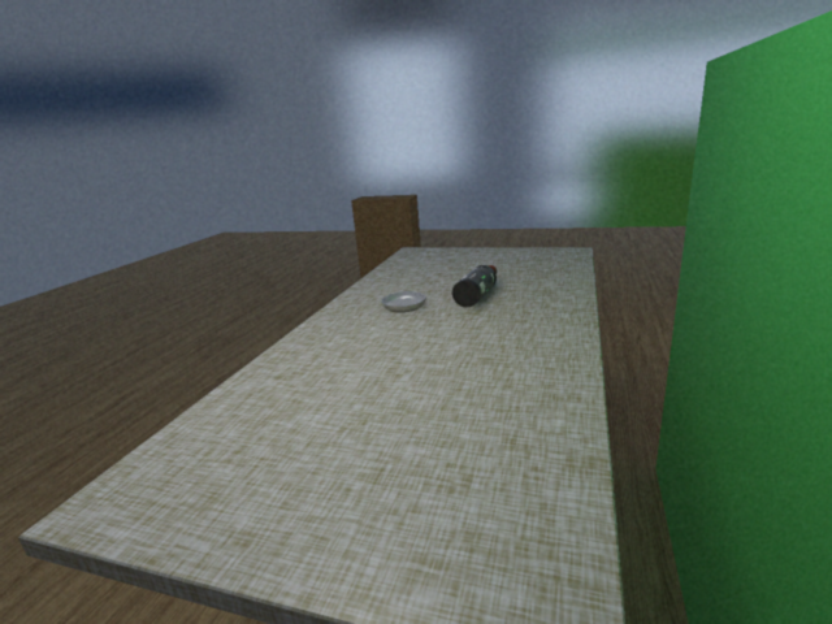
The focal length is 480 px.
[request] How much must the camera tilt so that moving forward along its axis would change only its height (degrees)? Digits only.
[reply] 69
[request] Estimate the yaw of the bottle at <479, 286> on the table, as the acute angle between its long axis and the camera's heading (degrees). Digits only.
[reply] 28
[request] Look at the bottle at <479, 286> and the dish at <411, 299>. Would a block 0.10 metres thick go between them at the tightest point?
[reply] No.
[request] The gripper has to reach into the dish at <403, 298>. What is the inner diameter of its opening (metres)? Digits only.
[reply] 0.10
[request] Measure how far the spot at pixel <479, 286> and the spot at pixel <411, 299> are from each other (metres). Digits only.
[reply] 0.17
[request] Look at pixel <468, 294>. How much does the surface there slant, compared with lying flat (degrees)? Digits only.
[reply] 90
